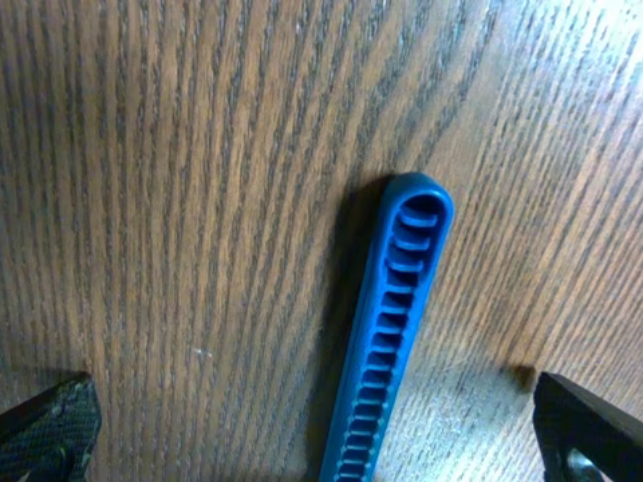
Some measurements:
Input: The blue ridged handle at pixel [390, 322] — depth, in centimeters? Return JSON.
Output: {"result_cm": 8.0}
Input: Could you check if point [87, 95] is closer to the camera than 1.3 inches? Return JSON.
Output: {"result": false}
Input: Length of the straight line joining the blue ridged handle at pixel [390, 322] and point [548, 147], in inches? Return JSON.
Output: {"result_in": 1.6}
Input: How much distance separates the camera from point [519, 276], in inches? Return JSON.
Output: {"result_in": 3.5}
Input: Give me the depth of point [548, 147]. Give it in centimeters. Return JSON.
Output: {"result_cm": 7.8}
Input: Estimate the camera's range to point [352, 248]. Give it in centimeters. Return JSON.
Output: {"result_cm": 8.3}
